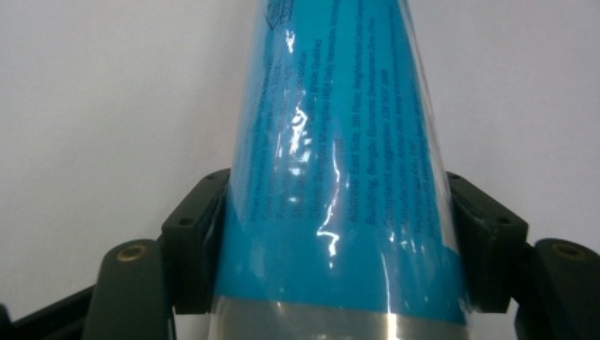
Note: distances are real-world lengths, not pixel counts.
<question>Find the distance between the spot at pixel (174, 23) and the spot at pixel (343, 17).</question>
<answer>about 12.4 centimeters</answer>
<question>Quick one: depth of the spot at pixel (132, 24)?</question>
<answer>about 15.9 centimeters</answer>
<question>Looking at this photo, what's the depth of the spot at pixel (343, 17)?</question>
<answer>about 7.4 centimeters</answer>
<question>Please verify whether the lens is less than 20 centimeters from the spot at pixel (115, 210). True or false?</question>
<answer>true</answer>
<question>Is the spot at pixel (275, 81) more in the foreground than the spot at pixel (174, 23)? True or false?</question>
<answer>true</answer>
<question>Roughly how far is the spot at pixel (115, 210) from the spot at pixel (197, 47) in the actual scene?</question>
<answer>about 8.9 centimeters</answer>
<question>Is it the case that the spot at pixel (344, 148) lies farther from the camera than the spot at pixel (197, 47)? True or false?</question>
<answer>false</answer>
